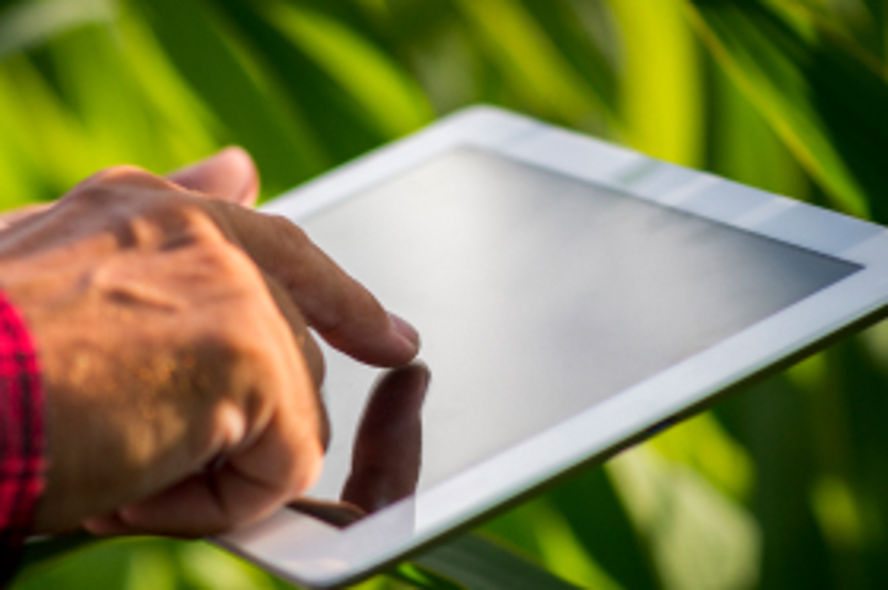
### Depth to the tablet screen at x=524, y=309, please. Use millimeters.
644 mm or so.

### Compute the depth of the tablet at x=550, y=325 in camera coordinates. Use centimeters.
About 63.2 cm from the camera.

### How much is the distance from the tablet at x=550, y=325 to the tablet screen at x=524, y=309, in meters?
About 0.014 m, straight-line.

